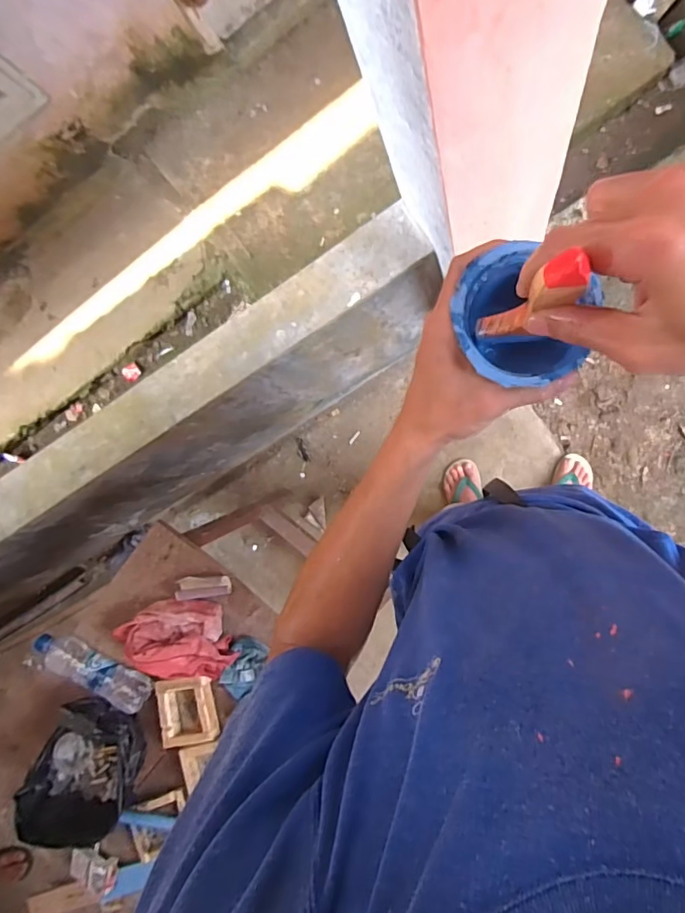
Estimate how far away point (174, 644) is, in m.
0.924
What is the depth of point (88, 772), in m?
0.885
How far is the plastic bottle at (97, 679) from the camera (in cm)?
98.8
